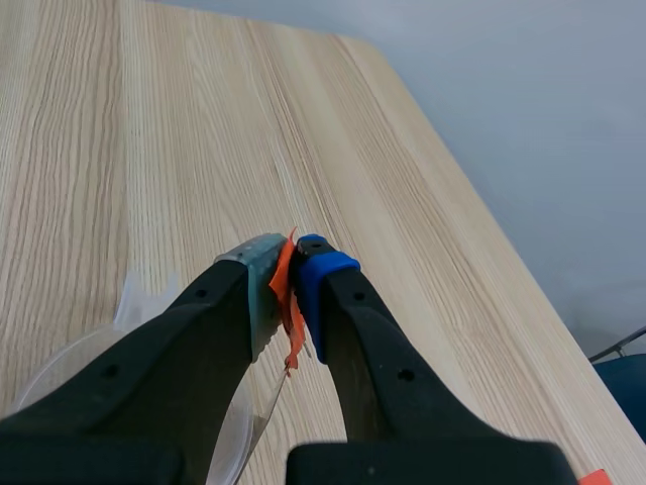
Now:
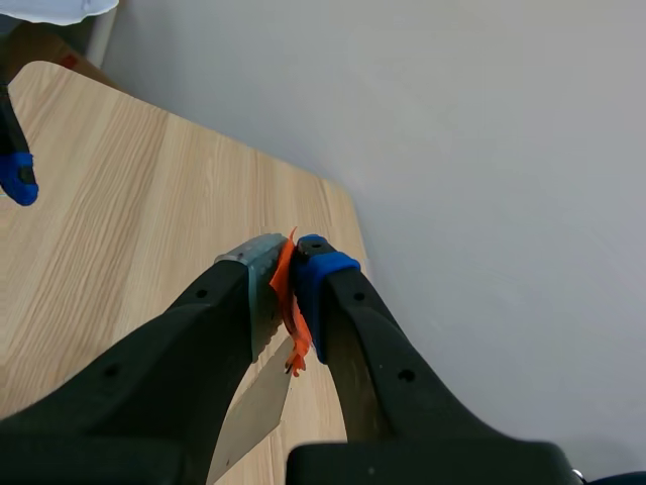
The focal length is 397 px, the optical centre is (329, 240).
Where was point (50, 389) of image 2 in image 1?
[63, 370]
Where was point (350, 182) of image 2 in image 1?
[374, 30]
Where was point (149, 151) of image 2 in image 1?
[107, 45]
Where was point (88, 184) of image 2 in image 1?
[36, 101]
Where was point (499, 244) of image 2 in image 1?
[590, 45]
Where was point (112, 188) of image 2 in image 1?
[71, 99]
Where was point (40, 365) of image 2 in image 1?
[39, 342]
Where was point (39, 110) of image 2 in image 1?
out of view
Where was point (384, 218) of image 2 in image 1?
[427, 65]
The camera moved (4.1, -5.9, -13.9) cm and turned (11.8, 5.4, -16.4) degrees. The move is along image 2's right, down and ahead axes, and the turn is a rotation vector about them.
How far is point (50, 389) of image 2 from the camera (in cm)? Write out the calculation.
Same point in image 1: (63, 370)
Lens distortion: small
Without the rotation = (63, 370) rotated by (-11.8, -5.4, 16.4) degrees = (-62, 379)
Parallax in x = -62 - 50 = -112 px
Pixels from centre = -62 - 329 = -391 px
Depth = (focal length · move right - pixels from centre · move ahead) / parallax = (397 · 4.1 - (-391) · (-13.9)) / (-112) = (1627.7 - 5434.9) / (-112) = -3807.2 / (-112) = 34.0 cm
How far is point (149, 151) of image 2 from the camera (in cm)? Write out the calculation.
Same point in image 1: (107, 45)
Lens distortion: small
Without the rotation = (107, 45) rotated by (-11.8, -5.4, 16.4) degrees = (130, 75)
Parallax in y = 75 - 151 = -76 px
Pixels from centre = 75 - 240 = -165 px
Depth = (focal length · move down - pixels from centre · move ahead) / parallax = (397 · (-5.9) - (-165) · (-13.9)) / (-76) = (-2342.3 - 2293.5) / (-76) = -4635.8 / (-76) = 61.0 cm
